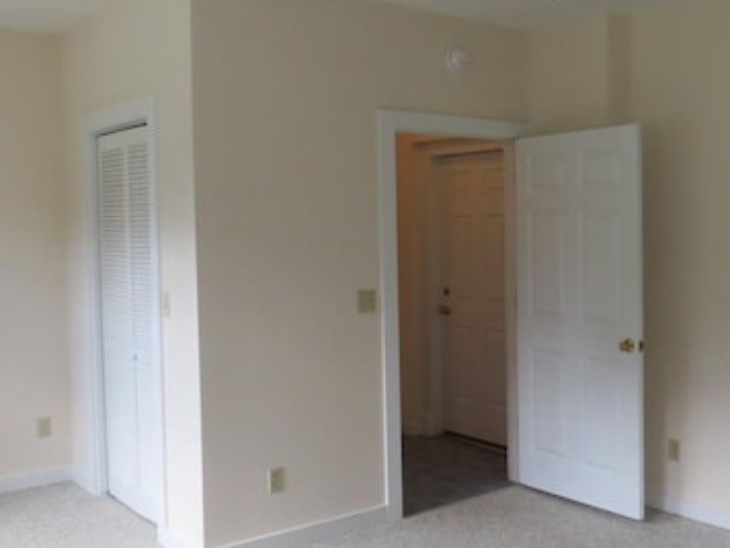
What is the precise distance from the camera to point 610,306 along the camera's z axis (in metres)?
3.81

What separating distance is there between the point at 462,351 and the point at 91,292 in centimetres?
237

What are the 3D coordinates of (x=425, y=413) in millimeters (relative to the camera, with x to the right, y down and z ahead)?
(434, 986, 5669)

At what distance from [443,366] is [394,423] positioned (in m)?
1.73

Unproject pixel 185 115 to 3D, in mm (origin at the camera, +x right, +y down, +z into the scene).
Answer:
(-741, -663, 3468)

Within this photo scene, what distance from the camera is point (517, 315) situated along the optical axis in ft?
14.3

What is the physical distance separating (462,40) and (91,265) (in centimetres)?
235

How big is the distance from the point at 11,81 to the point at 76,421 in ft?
6.37

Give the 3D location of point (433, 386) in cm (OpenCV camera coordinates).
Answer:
(49, 79, 564)

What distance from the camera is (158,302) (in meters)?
3.77

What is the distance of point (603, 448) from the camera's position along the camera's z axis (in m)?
3.86

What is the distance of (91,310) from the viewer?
181 inches

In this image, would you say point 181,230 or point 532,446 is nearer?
point 181,230

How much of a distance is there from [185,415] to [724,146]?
9.02 ft

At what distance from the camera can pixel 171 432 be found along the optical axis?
3.72 meters

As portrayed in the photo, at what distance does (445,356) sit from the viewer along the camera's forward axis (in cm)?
563

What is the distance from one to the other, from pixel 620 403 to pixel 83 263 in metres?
2.98

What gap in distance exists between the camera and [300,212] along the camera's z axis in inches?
145

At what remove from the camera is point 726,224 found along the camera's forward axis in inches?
142

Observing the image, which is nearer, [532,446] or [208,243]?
[208,243]
